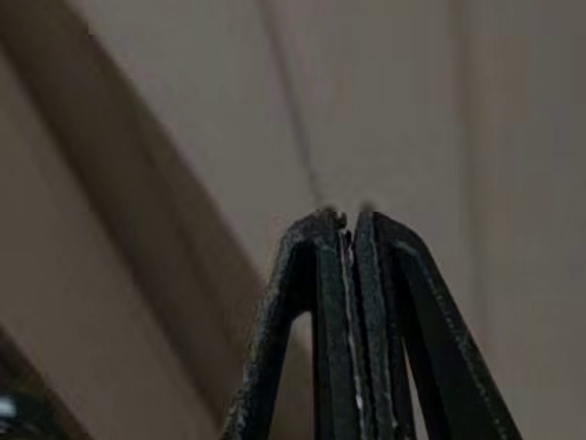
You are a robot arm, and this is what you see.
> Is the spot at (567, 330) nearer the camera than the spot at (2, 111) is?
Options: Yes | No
No
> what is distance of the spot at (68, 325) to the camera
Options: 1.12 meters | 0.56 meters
0.56 meters
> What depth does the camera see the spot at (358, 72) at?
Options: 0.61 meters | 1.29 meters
0.61 meters
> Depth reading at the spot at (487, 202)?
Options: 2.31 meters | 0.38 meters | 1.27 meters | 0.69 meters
0.69 meters
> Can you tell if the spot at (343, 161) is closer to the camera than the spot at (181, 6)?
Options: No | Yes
No
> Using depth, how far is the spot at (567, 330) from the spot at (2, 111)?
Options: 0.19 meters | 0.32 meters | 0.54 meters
0.54 meters
